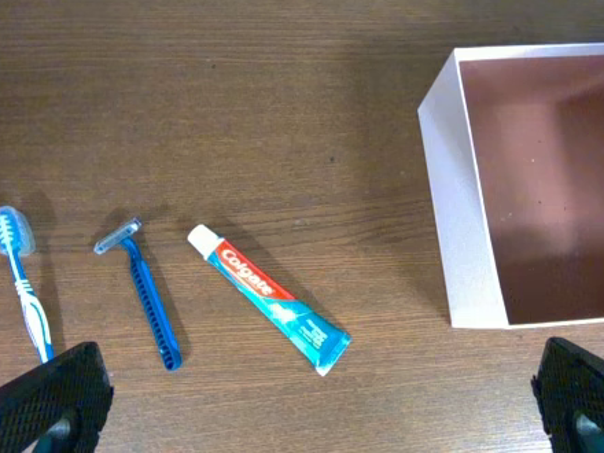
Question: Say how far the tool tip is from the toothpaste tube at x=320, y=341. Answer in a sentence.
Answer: The toothpaste tube at x=320, y=341 is located 9.6 inches from the end effector's fingertips.

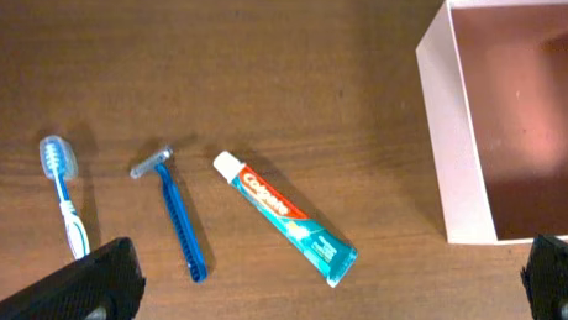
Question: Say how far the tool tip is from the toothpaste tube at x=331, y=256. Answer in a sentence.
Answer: The toothpaste tube at x=331, y=256 is located 9.9 inches from the end effector's fingertips.

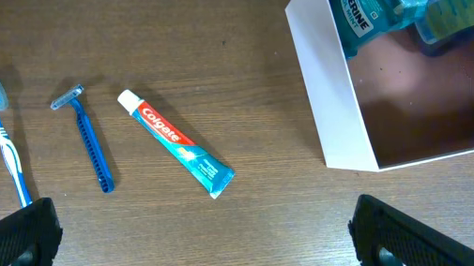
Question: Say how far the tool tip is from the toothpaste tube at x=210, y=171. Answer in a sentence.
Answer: The toothpaste tube at x=210, y=171 is located 8.7 inches from the end effector's fingertips.

